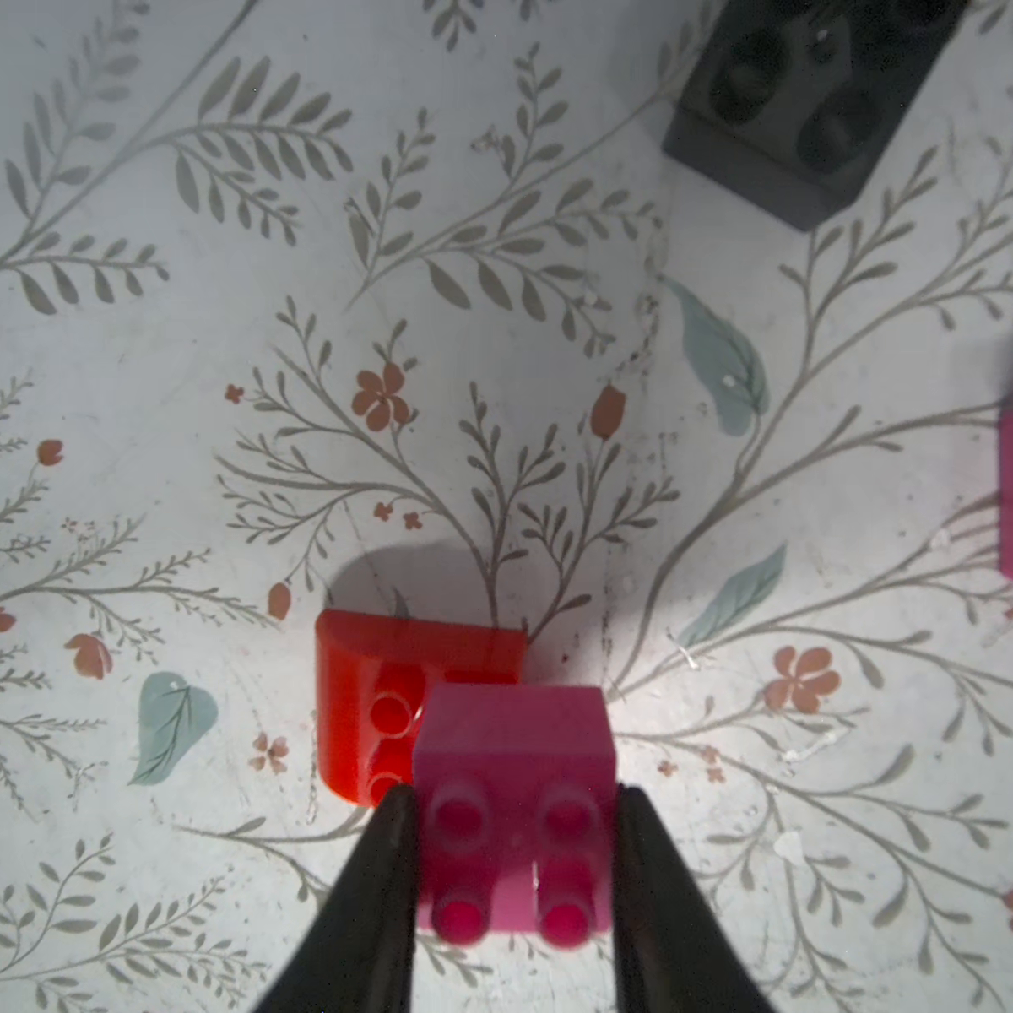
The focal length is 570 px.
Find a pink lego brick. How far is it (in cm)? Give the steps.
Pixel: (517, 747)
Endpoints: (421, 813), (614, 818)
Size in pixels = √((614 − 421)² + (818 − 813)²) = 193 px
Real size ≈ 2.9 cm
Depth = focal length × real size ÷ size in pixels = 570 × 2.9 ÷ 193 = 8.6 cm
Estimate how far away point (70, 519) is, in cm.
13.5
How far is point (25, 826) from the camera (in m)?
0.153
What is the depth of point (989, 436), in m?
0.112
